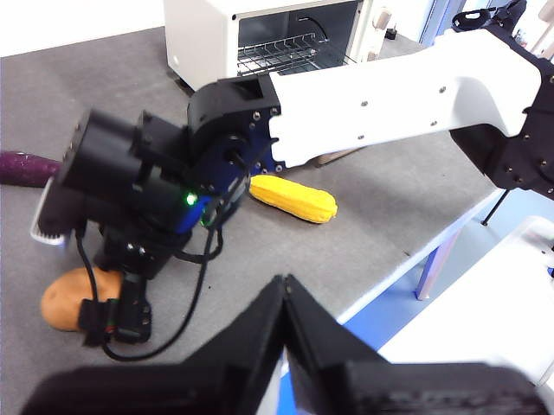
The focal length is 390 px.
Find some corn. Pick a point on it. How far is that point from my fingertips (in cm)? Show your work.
Where the fingertips would meet: pixel (286, 302), depth ≈ 12.3 cm
Corn: pixel (310, 203), depth ≈ 52.4 cm
Ahead = object depth - fingertip depth = 52.4 - 12.3 = 40.1 cm
Right of the fingertips ≈ 3.5 cm
Down from the fingertips ≈ -3.6 cm
Straight-line distance = √(ahead² + right² + down²) = √(40.1² + 3.5² + (-3.6)²) = 40.4 cm
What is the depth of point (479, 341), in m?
0.46
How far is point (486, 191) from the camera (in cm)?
64.8
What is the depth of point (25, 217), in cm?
49.7
